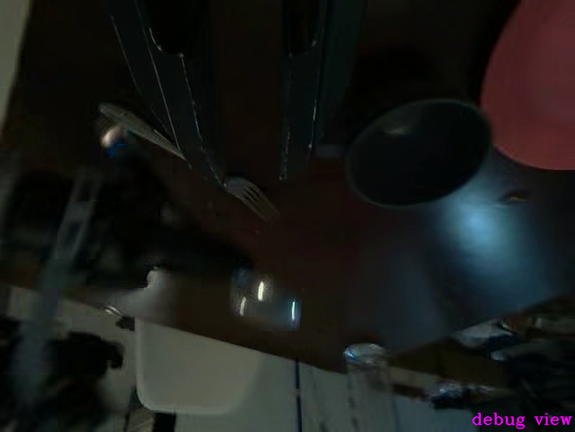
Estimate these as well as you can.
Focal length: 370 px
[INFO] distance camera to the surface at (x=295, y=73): 7 centimetres
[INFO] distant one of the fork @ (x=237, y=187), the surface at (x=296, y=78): The fork @ (x=237, y=187)
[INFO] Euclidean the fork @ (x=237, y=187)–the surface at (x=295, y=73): 29 centimetres
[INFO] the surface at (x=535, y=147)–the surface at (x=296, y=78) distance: 32 centimetres
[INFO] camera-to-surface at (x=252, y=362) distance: 90 centimetres
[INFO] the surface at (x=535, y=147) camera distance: 31 centimetres
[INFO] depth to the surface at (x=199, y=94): 7 centimetres
